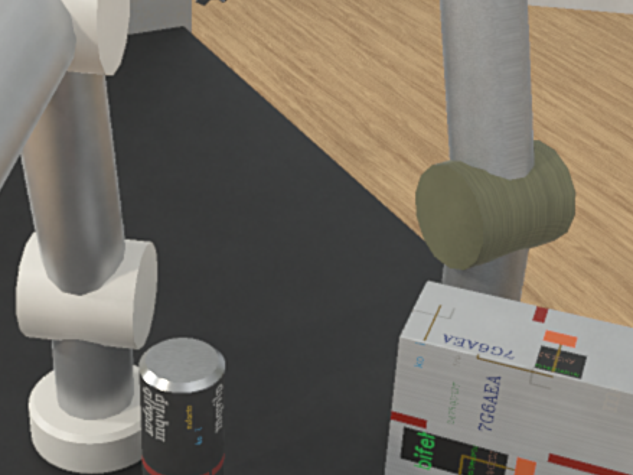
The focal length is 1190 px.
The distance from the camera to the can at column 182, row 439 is 28.5 inches.
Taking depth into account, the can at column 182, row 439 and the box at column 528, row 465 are 8.1 inches apart.
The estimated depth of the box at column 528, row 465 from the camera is 26.3 inches.
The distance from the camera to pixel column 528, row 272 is 98.2 inches.
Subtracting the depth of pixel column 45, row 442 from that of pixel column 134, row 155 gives 16.3 inches.
